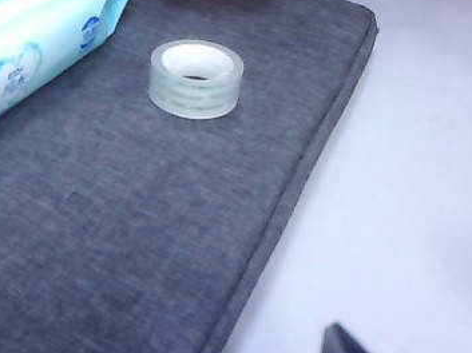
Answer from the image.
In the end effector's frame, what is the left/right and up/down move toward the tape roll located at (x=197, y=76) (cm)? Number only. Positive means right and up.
3.1, -5.8

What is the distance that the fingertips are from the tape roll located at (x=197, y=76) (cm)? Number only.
20.6

